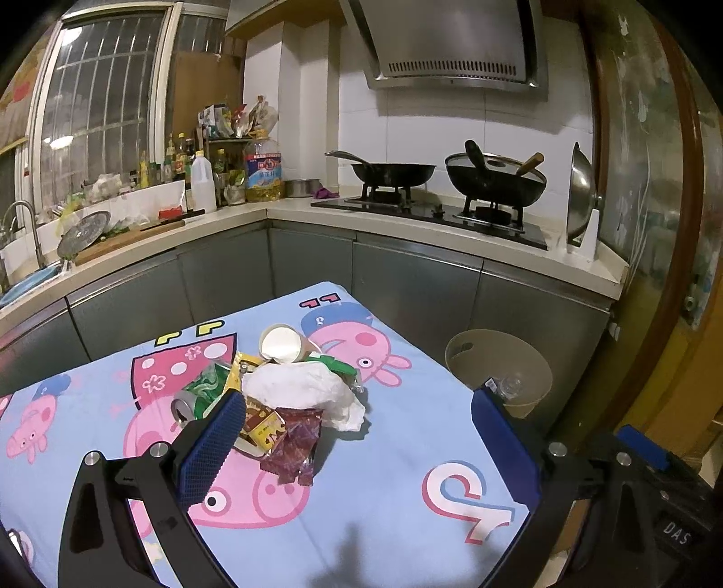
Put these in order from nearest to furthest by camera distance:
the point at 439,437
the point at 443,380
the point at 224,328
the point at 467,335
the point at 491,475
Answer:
1. the point at 491,475
2. the point at 439,437
3. the point at 443,380
4. the point at 224,328
5. the point at 467,335

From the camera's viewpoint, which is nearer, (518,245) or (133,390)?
(133,390)

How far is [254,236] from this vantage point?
93.4 centimetres

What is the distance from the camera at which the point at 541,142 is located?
2.444 feet

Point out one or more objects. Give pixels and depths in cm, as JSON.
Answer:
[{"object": "light blue cartoon-pig cloth", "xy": [398, 497], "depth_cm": 23.2}, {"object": "oil bottle", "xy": [263, 169], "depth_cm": 102.6}, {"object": "dented drink can", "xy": [182, 409], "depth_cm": 25.3}, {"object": "green wrapper", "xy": [206, 385], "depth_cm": 29.7}, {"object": "paper cup", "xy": [283, 343], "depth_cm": 31.7}, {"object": "dark red foil wrapper", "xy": [296, 445], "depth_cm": 24.2}]

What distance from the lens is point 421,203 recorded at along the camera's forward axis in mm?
1010

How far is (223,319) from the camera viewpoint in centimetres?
48.7

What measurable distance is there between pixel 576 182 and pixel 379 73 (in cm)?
88.1

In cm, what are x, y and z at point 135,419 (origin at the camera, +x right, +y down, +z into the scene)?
(-30.2, 14.8, 26.4)

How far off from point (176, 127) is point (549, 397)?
1884mm

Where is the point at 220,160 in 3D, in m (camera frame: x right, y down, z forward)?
(-0.644, -0.708, 1.051)

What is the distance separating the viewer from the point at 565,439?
0.541m

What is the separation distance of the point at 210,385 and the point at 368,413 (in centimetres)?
19.7

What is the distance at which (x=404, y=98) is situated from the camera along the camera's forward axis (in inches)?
37.77

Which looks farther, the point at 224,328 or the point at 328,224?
the point at 328,224

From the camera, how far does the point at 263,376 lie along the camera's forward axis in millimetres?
276

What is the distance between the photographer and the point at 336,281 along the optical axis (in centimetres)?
89.8

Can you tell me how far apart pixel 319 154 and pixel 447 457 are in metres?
1.370
